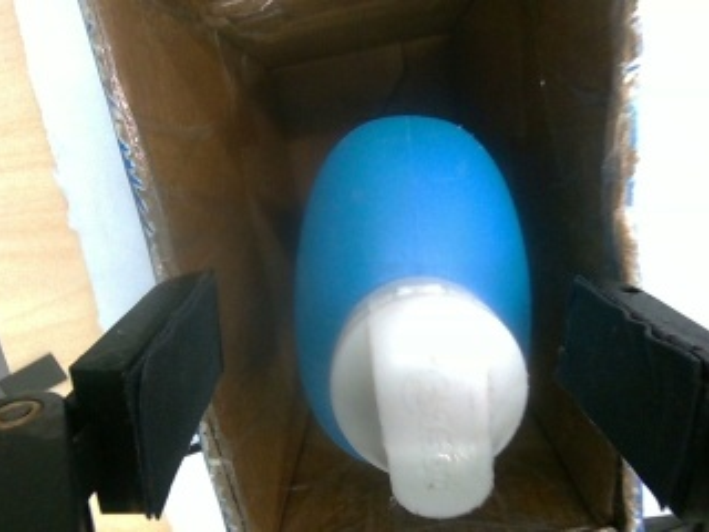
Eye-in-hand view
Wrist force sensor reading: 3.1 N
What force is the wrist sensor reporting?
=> The wrist sensor is reporting a force of 3.1 N.
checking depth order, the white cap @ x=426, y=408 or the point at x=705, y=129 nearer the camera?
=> The white cap @ x=426, y=408
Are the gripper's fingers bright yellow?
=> No, they are black
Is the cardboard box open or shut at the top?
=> Open
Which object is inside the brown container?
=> A blue bottle
